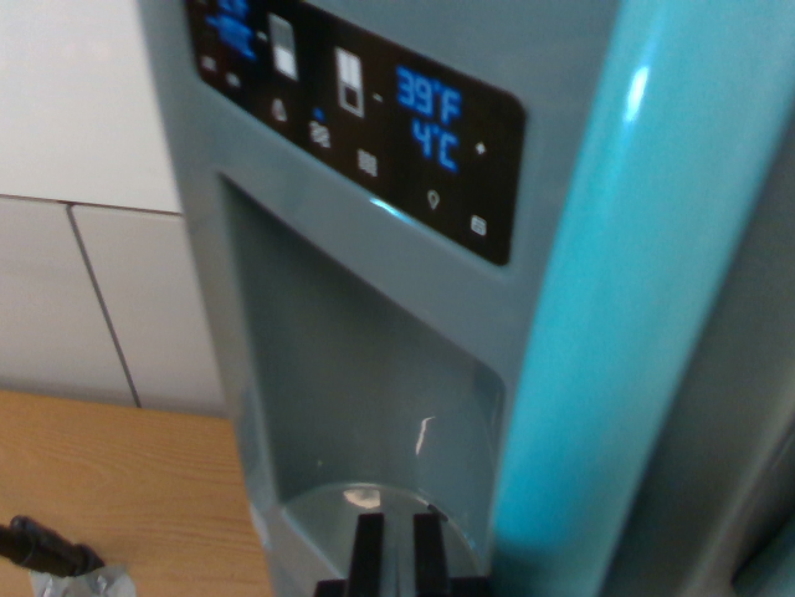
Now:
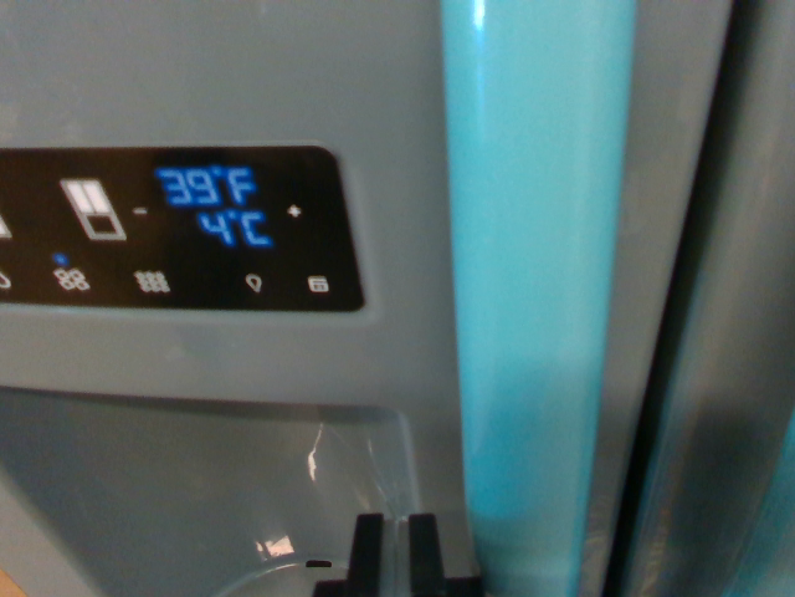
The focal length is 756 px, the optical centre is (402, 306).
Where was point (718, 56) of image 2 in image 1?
out of view
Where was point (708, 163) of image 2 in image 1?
out of view
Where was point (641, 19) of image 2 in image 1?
out of view
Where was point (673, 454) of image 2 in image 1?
out of view
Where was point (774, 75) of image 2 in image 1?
out of view
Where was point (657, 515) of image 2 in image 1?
out of view
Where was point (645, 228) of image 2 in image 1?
out of view
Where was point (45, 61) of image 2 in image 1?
out of view
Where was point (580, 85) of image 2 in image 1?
out of view
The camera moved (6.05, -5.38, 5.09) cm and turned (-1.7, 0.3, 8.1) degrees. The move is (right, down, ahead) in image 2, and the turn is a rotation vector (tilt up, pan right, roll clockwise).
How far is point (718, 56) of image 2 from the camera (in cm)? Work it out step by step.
Same point in image 1: out of view, so can't triangulate
Depth: about 10.6 cm
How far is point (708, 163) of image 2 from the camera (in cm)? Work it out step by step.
Same point in image 1: out of view, so can't triangulate
Depth: about 11.6 cm
